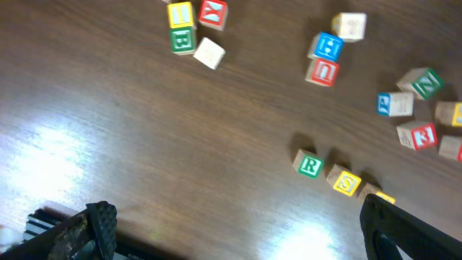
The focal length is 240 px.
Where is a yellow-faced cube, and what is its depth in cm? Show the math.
Position in the image: (182, 11)
Opposite edges: (168, 16), (194, 14)
Apparent size = sqrt((194 - 168)**2 + (16 - 14)**2) = 26 px
Real size ~ 3.3 cm
Depth = focal length * real size / apparent size = 240 * 3.3 / 26 = 30.5 cm
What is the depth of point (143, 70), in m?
0.351
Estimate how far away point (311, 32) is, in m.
0.328
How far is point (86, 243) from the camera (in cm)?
7.7
